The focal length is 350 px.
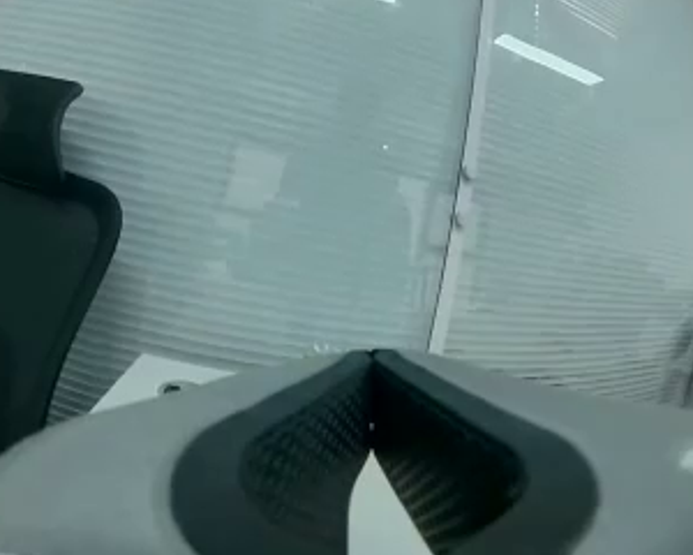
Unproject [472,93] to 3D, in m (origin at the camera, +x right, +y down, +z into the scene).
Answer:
(0.259, -0.368, 0.614)

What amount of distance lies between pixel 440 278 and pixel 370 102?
1.203 ft

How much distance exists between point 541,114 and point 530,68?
0.112 meters

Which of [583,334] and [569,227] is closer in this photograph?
[569,227]

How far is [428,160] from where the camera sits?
2.065 ft

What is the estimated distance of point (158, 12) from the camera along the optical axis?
48.6 cm

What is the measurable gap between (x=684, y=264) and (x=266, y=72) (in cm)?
130.1

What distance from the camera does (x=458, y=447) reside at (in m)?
0.080

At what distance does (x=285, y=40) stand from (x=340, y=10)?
0.129 metres

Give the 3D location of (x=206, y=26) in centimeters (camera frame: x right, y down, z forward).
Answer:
(-26.9, -44.2, 50.9)

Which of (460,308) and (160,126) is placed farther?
(460,308)

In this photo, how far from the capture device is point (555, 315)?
74.4 cm

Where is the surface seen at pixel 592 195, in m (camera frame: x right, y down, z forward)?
(0.596, -0.173, 0.712)

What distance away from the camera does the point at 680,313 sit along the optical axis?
33.97 inches

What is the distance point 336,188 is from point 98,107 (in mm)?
464

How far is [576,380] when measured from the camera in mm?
794

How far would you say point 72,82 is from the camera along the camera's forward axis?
40.3 centimetres

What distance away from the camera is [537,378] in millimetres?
761

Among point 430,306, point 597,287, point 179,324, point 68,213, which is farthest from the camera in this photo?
point 597,287

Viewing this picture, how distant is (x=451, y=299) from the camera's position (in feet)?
2.207

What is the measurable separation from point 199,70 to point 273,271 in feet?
1.269

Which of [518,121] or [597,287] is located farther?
[597,287]

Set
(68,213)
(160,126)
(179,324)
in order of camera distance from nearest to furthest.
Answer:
1. (68,213)
2. (160,126)
3. (179,324)
